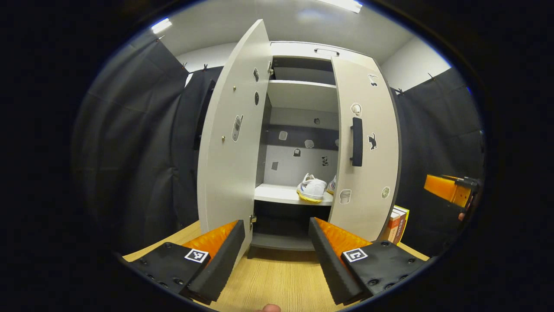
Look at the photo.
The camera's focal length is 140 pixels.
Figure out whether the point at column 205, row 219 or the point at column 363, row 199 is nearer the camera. The point at column 205, row 219
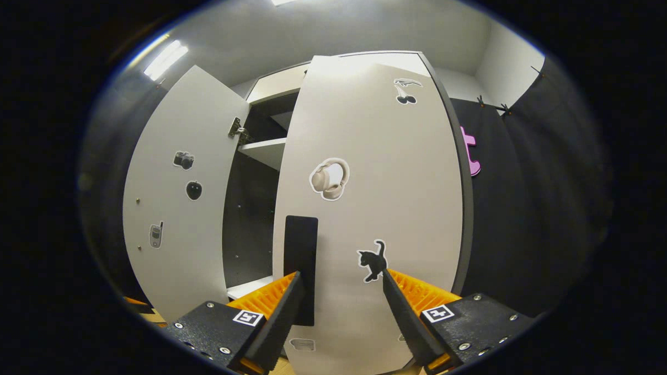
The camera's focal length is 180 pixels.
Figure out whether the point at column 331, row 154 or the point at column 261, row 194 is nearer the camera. The point at column 331, row 154
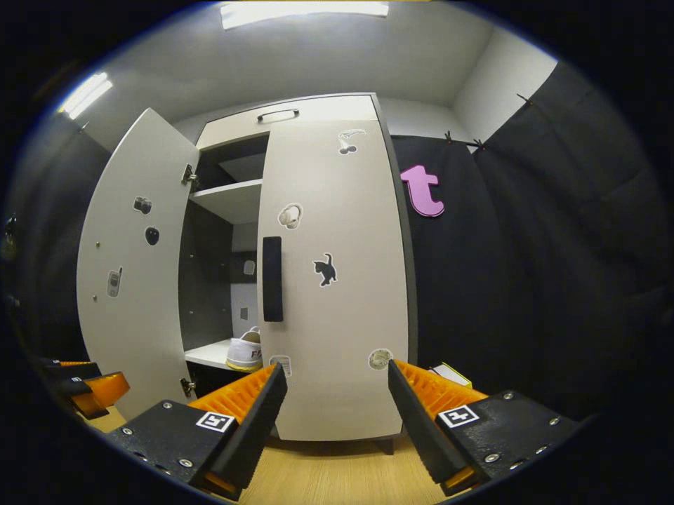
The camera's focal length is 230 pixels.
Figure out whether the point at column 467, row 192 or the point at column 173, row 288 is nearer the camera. The point at column 173, row 288
